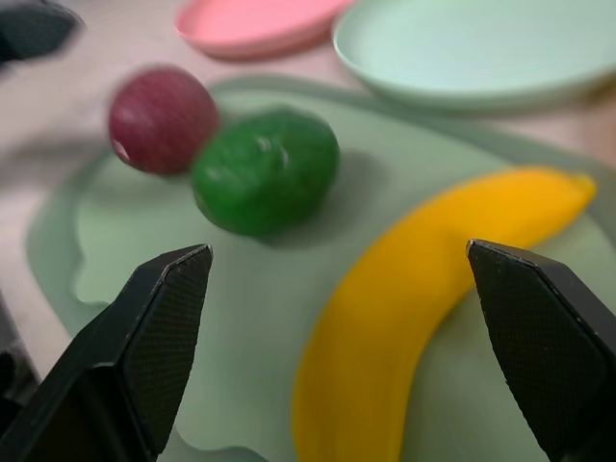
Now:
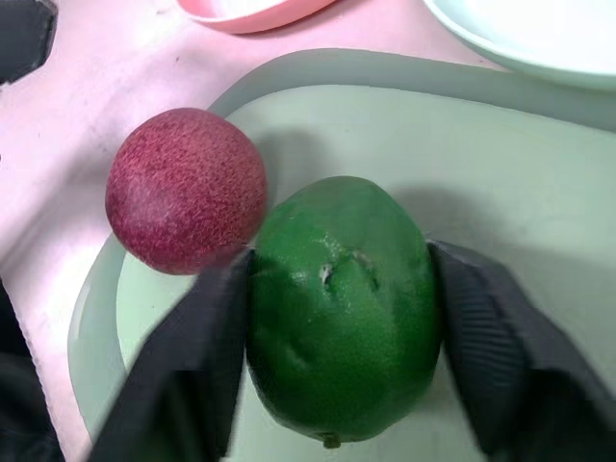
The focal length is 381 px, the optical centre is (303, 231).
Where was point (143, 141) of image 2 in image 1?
[138, 87]
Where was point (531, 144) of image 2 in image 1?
[376, 137]
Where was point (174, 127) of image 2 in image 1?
[161, 84]
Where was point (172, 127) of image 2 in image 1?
[160, 84]
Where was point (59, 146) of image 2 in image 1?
[41, 119]
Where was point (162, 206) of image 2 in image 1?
[142, 124]
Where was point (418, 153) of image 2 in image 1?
hidden
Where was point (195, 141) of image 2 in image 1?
[173, 94]
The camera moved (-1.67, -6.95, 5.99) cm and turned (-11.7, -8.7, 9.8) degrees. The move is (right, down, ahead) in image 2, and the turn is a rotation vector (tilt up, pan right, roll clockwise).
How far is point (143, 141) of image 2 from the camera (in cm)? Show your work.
Same point in image 1: (138, 87)
Lens distortion: small
Corrected for the turn = (138, 87) rotated by (11.7, 8.7, -9.8) degrees = (162, 30)
Parallax in y = 30 − 141 = -111 px
Pixels from centre = 30 − 231 = -201 px
Depth = (focal length × move down − pixels from centre × move ahead) / parallax = (381 × (-6.95) − (-201) × 5.99) / (-111) = (-2647.95 − (-1203.99)) / (-111) = -1443.96 / (-111) = 13.0 cm
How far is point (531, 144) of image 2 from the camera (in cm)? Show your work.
Same point in image 1: (376, 137)
Lens distortion: small
Corrected for the turn = (376, 137) rotated by (11.7, 8.7, -9.8) degrees = (420, 25)
Parallax in y = 25 − 144 = -119 px
Pixels from centre = 25 − 231 = -206 px
Depth = (focal length × move down − pixels from centre × move ahead) / parallax = (381 × (-6.95) − (-206) × 5.99) / (-119) = (-2647.95 − (-1233.94)) / (-119) = -1414.01 / (-119) = 11.9 cm
